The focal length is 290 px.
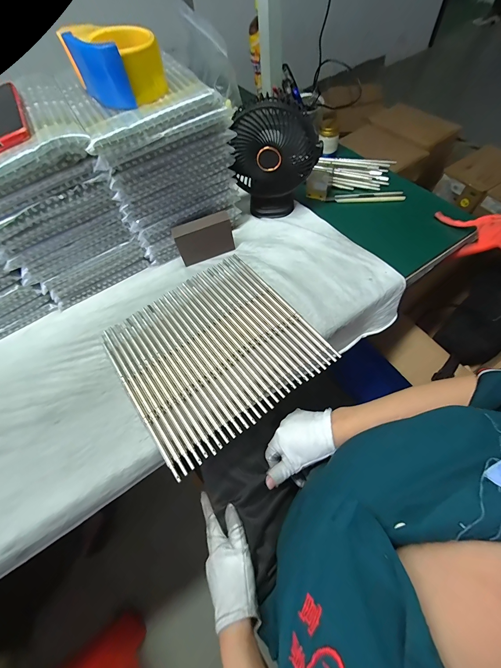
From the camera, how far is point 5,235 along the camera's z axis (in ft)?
1.246

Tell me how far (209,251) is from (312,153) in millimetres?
232

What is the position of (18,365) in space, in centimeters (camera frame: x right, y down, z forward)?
(-36.6, 5.0, 45.3)

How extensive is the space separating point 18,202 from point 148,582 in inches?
44.12

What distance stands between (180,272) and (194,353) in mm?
176

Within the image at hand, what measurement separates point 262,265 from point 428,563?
42.7cm

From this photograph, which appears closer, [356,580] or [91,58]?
[356,580]

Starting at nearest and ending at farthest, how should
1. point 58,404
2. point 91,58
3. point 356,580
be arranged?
point 356,580, point 91,58, point 58,404

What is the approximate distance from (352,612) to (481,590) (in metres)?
0.078

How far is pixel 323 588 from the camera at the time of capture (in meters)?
0.206

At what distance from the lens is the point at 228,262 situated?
51.9 centimetres

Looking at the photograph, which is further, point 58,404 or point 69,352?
point 69,352

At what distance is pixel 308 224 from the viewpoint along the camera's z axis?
1.746 feet

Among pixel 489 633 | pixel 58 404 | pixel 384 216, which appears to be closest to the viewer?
pixel 489 633

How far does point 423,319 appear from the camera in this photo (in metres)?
0.673

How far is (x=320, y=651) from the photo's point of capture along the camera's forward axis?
0.184m

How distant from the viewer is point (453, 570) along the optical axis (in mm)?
164

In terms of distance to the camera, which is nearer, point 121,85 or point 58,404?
point 121,85

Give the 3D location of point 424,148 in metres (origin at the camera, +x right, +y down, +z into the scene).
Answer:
(0.664, -0.705, 1.093)

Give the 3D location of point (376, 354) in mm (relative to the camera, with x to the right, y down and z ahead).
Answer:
(268, 44, 610)

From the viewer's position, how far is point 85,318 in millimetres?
489

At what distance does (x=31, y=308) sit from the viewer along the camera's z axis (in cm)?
49.0

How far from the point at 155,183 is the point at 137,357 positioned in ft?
0.847
